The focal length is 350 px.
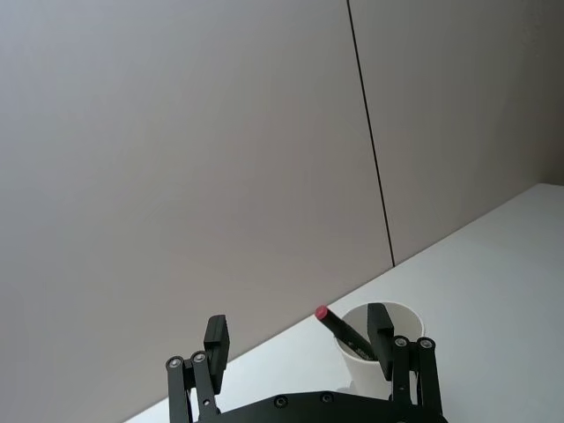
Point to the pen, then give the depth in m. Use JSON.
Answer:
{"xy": [339, 329], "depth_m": 0.330}

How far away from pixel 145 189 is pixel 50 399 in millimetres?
311

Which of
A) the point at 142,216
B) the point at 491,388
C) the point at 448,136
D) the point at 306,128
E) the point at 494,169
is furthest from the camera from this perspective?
the point at 494,169

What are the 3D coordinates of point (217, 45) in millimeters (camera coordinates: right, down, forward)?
(-81, -213, 438)

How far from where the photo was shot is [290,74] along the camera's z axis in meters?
0.490

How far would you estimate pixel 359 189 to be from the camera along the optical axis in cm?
59.6

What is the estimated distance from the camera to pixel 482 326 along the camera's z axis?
46.1 centimetres

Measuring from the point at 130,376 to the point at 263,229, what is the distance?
28.9cm

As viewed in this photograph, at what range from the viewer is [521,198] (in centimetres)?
75.8

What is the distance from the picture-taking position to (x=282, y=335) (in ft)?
1.828

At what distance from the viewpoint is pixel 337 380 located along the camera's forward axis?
44.0 cm

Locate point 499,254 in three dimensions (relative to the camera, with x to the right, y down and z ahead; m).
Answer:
(0.374, 0.070, 0.589)

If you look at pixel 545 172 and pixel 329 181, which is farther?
pixel 545 172

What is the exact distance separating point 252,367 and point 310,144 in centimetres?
34.5

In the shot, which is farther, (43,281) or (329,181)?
(329,181)

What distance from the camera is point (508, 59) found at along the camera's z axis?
66.8 cm

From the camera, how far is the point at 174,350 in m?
0.523

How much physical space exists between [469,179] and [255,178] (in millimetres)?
468
